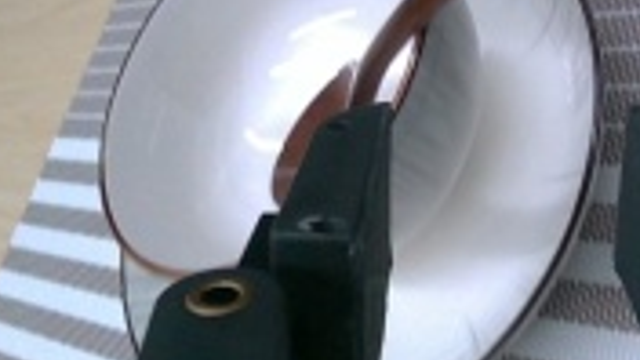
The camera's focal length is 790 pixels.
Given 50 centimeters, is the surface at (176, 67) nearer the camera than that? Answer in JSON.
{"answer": true}
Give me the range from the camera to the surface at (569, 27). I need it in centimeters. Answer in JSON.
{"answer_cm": 21.5}
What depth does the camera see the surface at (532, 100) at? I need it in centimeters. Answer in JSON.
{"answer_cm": 23.0}
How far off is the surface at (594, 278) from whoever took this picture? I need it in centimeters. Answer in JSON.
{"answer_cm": 20.8}
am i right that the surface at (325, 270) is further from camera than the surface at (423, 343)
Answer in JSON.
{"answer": false}
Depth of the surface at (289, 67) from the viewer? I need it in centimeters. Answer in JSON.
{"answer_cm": 25.6}
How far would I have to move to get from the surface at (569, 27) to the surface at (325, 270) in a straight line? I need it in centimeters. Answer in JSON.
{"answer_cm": 16.4}
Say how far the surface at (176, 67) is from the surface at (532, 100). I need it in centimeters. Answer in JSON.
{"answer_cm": 11.0}
